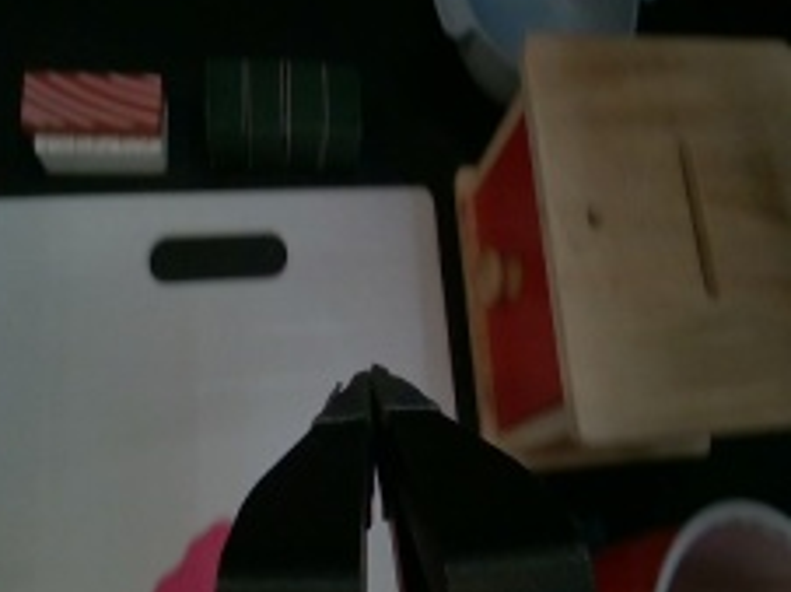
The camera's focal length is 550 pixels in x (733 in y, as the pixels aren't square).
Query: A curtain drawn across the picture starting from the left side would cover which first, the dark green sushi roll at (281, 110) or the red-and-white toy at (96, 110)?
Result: The red-and-white toy.
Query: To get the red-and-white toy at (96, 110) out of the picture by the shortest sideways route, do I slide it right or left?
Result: Left.
